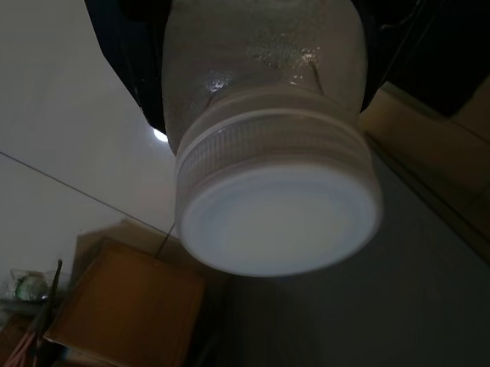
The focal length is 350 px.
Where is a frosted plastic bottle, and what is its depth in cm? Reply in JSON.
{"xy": [264, 61], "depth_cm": 6.7}
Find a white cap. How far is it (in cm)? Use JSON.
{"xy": [280, 195], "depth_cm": 6.0}
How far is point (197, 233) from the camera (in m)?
0.07
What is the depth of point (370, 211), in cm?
6.5
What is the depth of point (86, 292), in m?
0.80
